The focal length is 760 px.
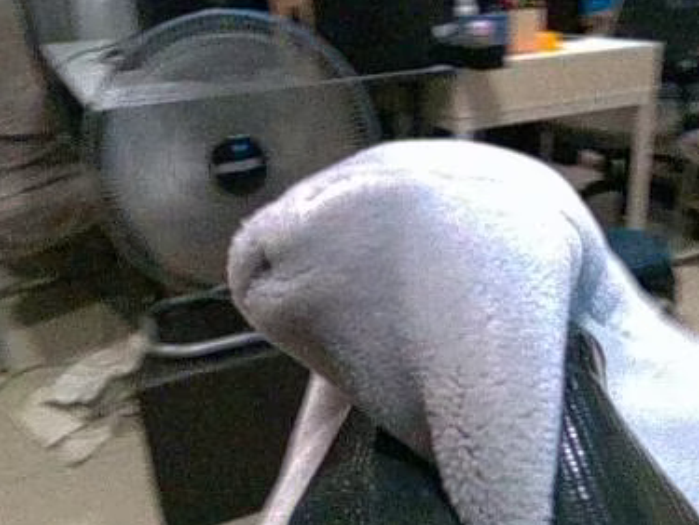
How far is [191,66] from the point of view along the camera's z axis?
112.5 centimetres

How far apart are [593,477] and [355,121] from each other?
1.13 metres

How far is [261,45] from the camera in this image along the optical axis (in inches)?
44.73

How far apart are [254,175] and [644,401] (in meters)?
1.05

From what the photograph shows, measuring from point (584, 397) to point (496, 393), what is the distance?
0.01 m

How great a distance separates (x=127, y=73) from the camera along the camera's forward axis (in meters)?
1.12

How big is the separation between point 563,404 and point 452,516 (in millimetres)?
14

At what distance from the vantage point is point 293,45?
1.14 metres

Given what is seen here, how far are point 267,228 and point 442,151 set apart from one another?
19 mm

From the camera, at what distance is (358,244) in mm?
69

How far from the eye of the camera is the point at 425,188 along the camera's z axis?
0.07m

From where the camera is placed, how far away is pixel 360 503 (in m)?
0.06

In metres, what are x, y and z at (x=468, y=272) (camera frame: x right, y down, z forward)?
(0.010, 0.001, 0.064)

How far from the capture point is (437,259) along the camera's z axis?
0.214 ft

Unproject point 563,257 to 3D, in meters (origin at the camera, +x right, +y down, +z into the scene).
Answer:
(0.019, 0.000, 0.068)

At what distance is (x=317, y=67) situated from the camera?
1.15 metres

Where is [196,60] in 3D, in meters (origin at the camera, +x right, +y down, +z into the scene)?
(-0.219, -0.292, 1.126)
